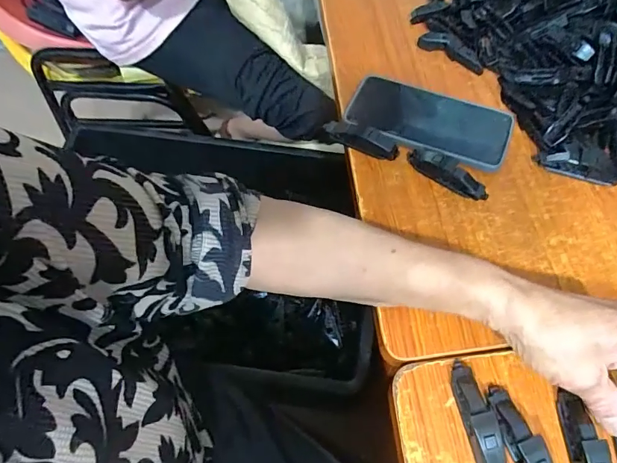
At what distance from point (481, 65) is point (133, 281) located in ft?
1.404

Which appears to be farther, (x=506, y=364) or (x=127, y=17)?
(x=127, y=17)

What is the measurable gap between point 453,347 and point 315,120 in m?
0.546

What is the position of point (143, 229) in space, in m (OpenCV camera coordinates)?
(-0.093, -0.001, 0.254)

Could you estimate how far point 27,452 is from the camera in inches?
7.87

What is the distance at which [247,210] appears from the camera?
315 millimetres

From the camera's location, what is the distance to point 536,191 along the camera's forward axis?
1.301 ft

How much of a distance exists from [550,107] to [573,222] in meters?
0.131

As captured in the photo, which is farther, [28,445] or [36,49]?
[36,49]

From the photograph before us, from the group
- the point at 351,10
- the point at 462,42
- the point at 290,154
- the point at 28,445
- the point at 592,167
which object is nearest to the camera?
the point at 28,445

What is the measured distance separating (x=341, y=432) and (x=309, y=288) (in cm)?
35.4

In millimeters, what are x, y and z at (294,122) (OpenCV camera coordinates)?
(-24, -200, 788)

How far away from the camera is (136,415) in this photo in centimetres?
25.6

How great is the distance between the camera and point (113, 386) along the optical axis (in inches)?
9.74

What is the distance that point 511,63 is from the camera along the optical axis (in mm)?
463

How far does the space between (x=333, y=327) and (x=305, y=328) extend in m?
0.050

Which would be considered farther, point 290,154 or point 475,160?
point 290,154

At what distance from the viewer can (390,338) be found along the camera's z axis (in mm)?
336

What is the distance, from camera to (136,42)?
2.358 ft

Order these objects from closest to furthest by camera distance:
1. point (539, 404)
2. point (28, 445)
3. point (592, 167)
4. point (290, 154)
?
point (28, 445)
point (539, 404)
point (592, 167)
point (290, 154)

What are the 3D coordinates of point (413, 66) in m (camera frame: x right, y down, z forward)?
(0.127, -0.199, 0.506)

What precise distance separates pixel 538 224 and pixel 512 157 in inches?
3.06

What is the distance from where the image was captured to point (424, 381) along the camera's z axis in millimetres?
317
